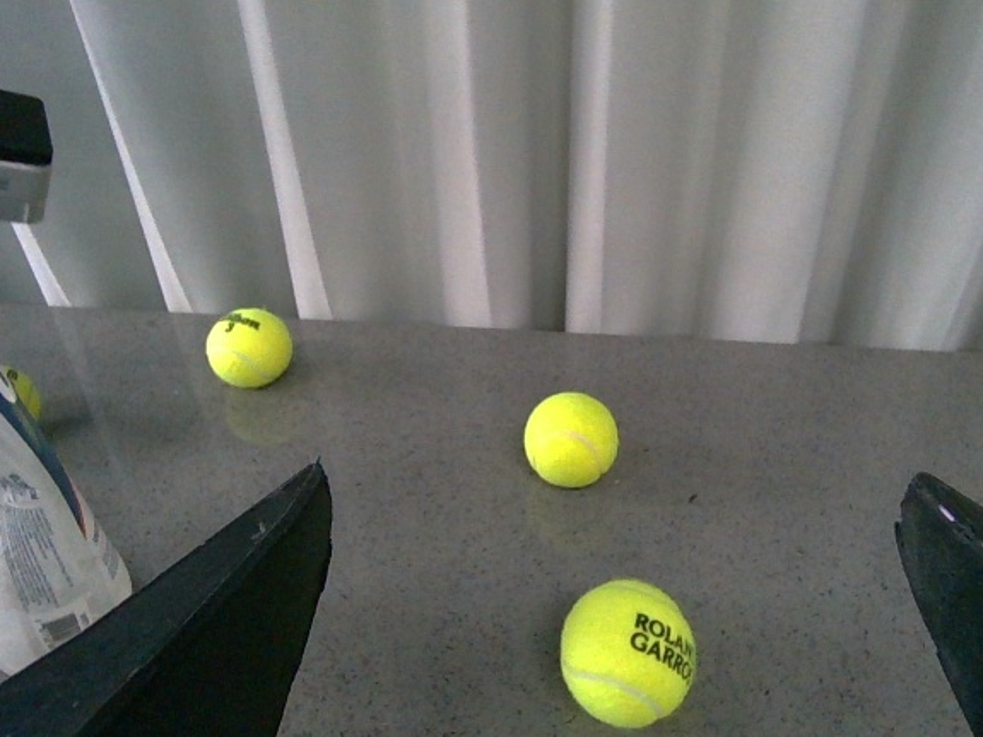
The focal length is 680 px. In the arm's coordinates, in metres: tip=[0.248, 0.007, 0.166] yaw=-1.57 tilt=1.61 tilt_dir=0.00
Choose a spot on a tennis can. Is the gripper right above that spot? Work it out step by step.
Tennis can: at (41, 549)
Going straight down, the gripper lands: below the image
Offset right in the image: about -0.235 m
Offset up in the image: about 0.139 m
Image right, in the arm's axes = (cos(yaw), sin(yaw)) = (cos(-1.57), sin(-1.57)) = (0.001, -1.000)
Image up, in the arm's axes = (-sin(yaw), cos(yaw)) = (1.000, 0.001)
Move = offset right * image right + offset up * image up = -0.235 * (0.001, -1.000) + 0.139 * (1.000, 0.001) = (0.139, 0.235) m
Goal = tip + move = (0.248, 0.007) + (0.139, 0.235) = (0.387, 0.242) m
Length of the move = sqrt(0.139^2 + 0.235^2) = 0.273 m
Lined up (within 0.02 m)? 0.273 >= 0.02, so no
